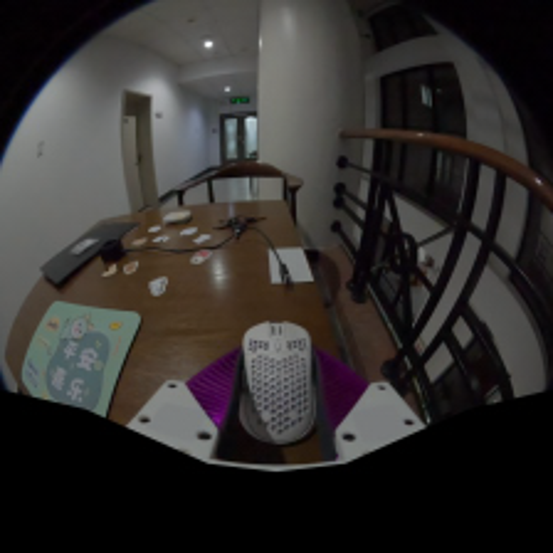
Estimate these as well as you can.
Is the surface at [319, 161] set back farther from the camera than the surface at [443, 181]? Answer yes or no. No
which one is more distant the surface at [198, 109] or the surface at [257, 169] The surface at [198, 109]
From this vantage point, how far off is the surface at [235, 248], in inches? 15.3 in
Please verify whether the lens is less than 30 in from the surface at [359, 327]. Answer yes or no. No
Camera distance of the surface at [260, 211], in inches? 22.3 in
